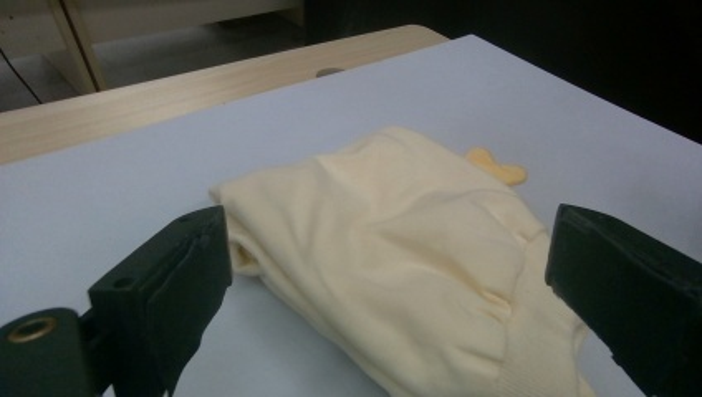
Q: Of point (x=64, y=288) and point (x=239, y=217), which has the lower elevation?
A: Point (x=64, y=288)
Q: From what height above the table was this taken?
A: 18.9 centimeters
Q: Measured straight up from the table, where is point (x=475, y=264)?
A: 5.5 centimeters
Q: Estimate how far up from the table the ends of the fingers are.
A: 10.4 centimeters
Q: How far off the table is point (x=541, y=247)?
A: 5.6 centimeters
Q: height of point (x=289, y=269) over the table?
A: 3.9 centimeters
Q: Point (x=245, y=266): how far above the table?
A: 1.6 centimeters
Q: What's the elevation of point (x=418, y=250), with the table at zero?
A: 4.2 centimeters
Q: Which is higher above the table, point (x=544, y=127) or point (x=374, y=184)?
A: Point (x=374, y=184)
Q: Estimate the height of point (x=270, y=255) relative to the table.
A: 3.6 centimeters
